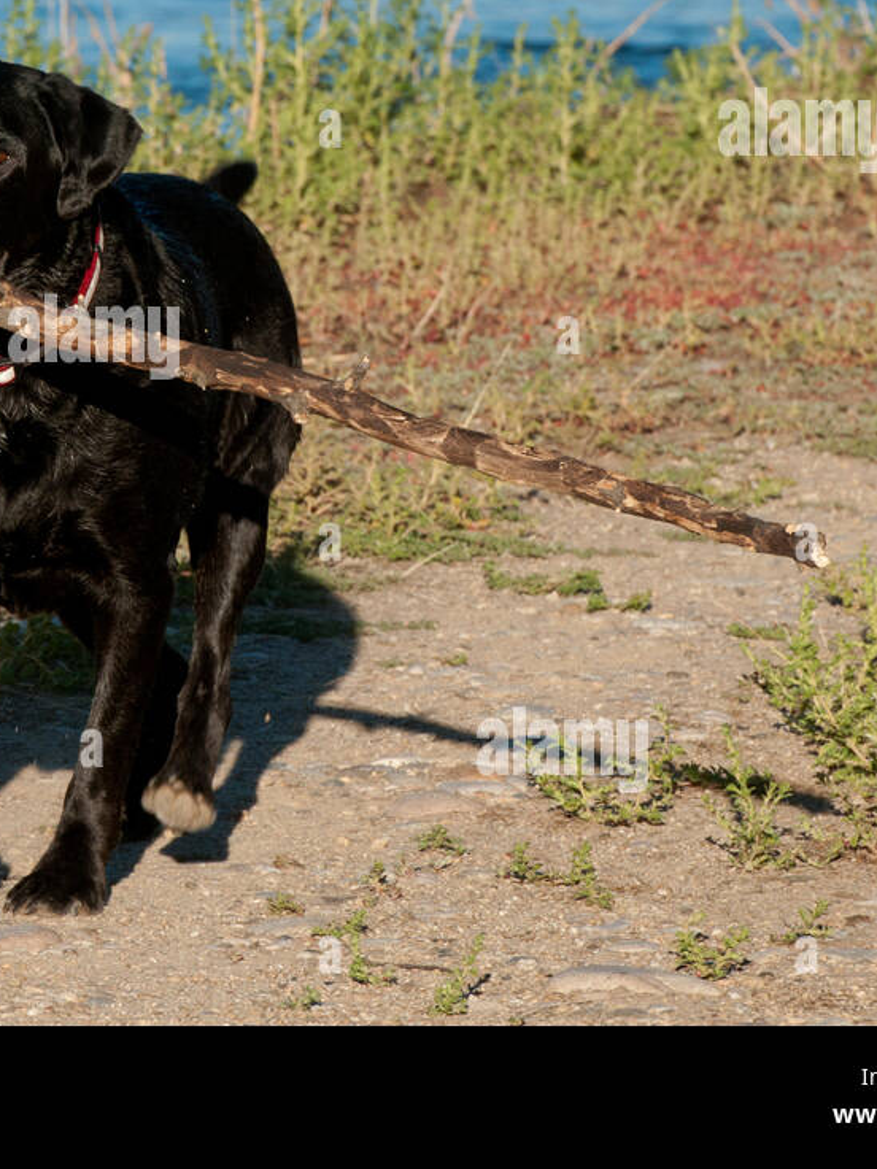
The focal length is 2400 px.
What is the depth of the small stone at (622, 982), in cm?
432.4
